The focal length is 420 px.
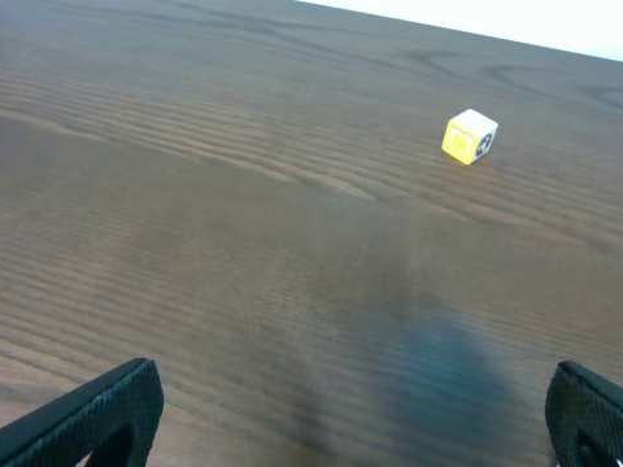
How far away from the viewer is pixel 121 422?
0.277 ft

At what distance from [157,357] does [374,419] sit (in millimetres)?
118

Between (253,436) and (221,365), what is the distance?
41 millimetres

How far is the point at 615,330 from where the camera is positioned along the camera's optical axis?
24.3cm

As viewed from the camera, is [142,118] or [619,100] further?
[619,100]

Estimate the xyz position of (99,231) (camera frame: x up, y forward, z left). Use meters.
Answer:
(0.001, 0.287, 0.137)

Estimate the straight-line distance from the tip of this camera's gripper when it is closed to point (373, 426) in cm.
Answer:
13.1

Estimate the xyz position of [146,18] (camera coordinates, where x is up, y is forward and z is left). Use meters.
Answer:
(0.249, 0.506, 0.190)

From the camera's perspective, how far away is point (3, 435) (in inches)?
2.56

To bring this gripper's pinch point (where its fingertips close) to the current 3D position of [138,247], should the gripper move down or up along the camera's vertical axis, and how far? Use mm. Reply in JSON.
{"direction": "up", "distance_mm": 25}

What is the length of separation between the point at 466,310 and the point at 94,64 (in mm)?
415

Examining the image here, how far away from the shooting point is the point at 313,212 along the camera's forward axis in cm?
30.4

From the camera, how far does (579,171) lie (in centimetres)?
34.4

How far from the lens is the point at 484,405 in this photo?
214mm

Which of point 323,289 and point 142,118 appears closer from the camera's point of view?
point 323,289

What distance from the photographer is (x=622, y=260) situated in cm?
28.0

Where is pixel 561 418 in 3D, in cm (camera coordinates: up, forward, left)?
(-4.0, 8.5, -5.4)

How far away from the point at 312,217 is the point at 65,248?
0.157 metres

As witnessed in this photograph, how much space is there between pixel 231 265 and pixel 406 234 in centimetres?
12.0

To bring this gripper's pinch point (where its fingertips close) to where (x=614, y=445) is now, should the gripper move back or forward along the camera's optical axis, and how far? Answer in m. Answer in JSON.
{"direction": "back", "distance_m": 0.027}

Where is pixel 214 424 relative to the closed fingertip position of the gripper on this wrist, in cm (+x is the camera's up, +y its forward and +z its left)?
(-5.9, 11.4, 5.5)

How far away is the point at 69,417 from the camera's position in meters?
0.071

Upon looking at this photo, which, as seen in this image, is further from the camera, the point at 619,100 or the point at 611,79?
the point at 611,79

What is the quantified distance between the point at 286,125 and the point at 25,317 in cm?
23.4

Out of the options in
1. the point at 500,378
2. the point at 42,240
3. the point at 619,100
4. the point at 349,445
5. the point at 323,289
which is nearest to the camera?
the point at 349,445

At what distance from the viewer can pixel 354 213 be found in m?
0.304

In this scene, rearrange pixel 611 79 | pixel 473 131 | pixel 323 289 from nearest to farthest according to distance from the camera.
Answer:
pixel 323 289
pixel 473 131
pixel 611 79
